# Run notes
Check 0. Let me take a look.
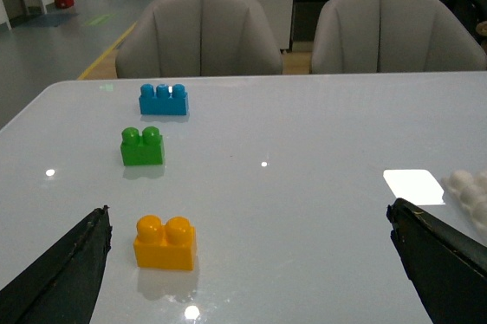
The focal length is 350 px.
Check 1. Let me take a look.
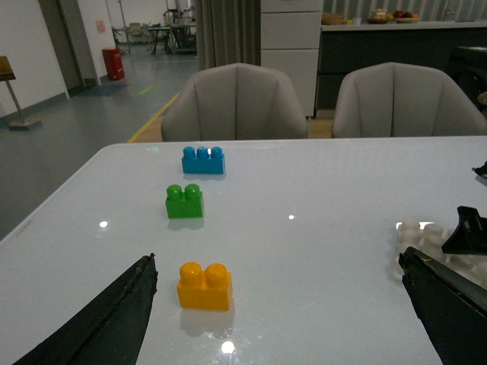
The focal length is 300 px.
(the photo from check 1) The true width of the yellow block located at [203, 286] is 0.07 meters.
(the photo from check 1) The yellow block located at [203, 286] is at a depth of 0.37 meters.
